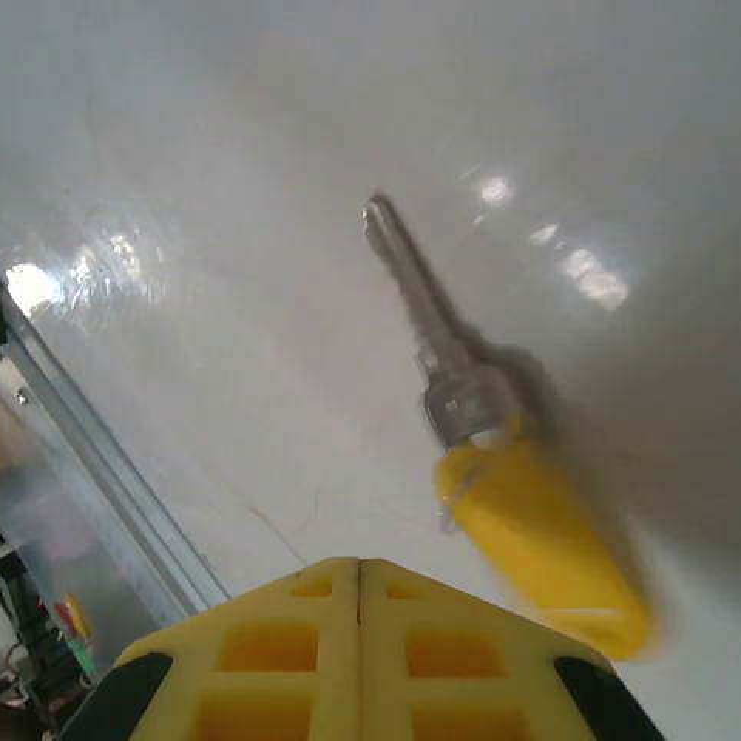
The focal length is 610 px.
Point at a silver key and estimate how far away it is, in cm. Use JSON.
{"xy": [471, 400], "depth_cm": 9.7}
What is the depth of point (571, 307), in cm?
8.5
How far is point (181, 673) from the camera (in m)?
0.06
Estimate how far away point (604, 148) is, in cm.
7.4
